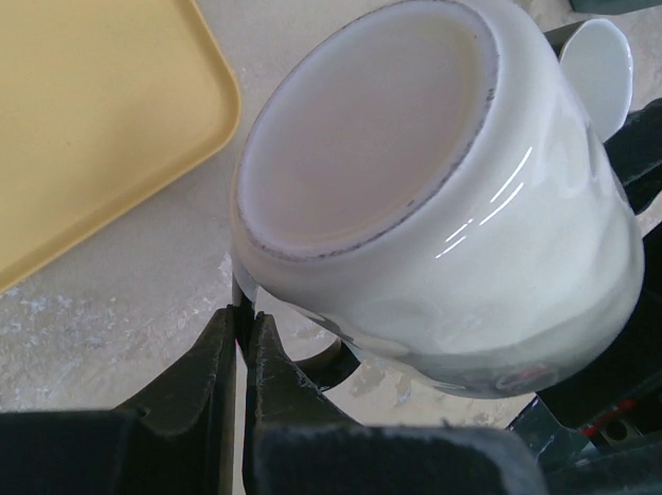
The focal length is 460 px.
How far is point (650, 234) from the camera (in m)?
0.16
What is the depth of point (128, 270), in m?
0.29
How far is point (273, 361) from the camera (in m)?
0.10
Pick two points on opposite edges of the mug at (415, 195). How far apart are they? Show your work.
Real span: about 9.3 cm
Endpoints: (231, 203), (622, 188)
Span in the image = sqrt((622 - 231)^2 + (203 - 188)^2) = 391 px
